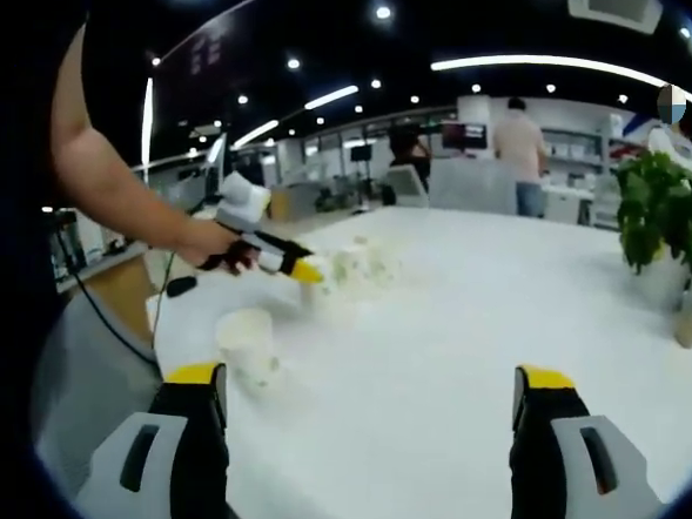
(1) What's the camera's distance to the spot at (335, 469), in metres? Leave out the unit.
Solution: 0.156
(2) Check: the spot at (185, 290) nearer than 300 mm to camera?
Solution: no
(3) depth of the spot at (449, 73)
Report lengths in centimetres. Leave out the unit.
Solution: 329.6
